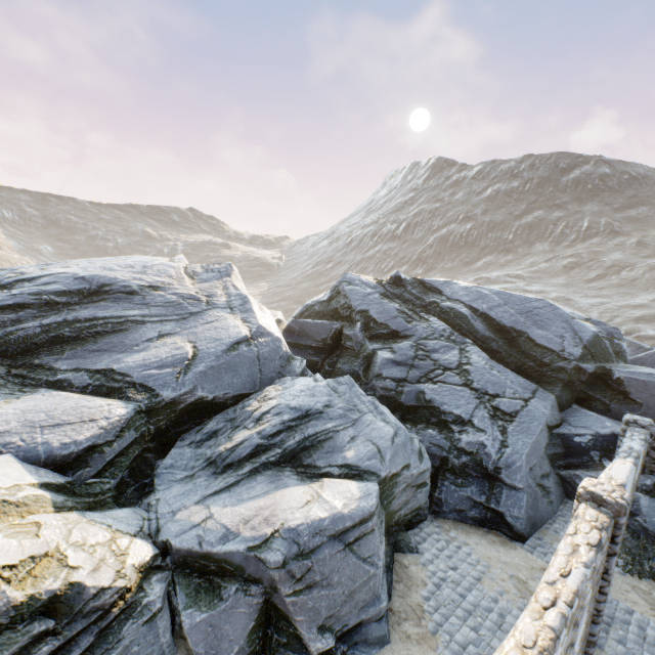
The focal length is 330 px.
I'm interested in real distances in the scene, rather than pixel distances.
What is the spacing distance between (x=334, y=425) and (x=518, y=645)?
235 inches

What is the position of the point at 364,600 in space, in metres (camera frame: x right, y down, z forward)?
(0.72, 5.27, 6.32)

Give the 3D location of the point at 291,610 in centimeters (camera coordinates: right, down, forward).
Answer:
(-64, 497, 575)

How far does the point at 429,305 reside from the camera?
1588 centimetres

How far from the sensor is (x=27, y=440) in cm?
668

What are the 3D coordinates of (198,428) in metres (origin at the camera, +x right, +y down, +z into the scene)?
(-3.91, 3.04, 9.89)

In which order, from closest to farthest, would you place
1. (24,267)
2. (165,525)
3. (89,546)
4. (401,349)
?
(89,546) → (165,525) → (401,349) → (24,267)

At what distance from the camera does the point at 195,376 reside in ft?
31.2

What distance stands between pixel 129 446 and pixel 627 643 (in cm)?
1174

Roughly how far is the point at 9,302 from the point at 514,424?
17.3 meters

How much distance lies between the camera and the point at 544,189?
255 feet

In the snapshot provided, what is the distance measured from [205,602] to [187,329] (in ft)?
27.2

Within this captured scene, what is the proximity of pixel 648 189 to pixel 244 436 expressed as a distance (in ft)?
325

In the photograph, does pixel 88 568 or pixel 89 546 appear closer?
pixel 88 568

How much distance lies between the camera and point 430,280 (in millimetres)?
16766

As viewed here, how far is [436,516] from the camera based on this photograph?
9898 mm

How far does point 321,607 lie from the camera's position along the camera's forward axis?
593 centimetres

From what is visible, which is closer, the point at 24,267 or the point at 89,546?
the point at 89,546

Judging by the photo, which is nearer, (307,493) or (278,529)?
(278,529)

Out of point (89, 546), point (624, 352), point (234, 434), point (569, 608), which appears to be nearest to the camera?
point (569, 608)

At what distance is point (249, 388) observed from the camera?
10789mm

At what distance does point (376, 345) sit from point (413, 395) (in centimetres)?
302

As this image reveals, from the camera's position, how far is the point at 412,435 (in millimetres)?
9727
